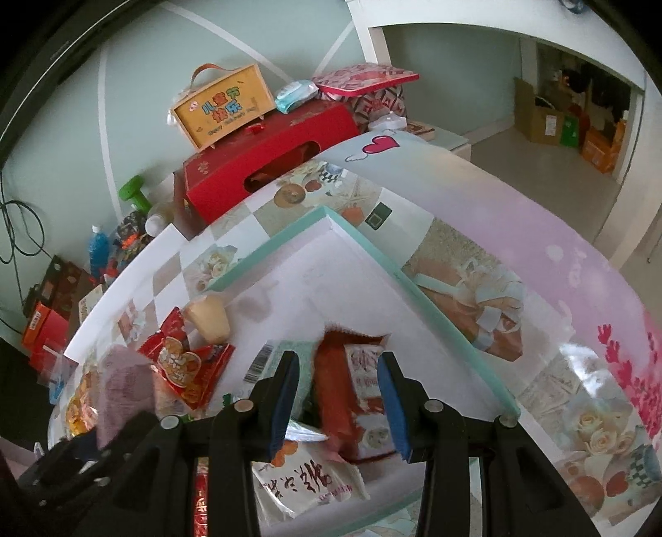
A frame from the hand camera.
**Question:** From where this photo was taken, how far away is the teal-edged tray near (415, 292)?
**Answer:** 16.2 cm

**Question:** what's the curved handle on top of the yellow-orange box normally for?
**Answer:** Carrying the box

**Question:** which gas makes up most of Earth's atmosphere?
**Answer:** Nitrogen

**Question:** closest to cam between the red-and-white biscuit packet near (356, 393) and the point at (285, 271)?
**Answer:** the red-and-white biscuit packet near (356, 393)

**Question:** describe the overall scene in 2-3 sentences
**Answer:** A black two-jaw gripper is reaching over a table with a patterned cover, where wrapped packets sit in and around a shallow tray. Boxes and other household items are piled along the wall behind it. A doorway at the back shows another area with cardboard boxes on the floor.

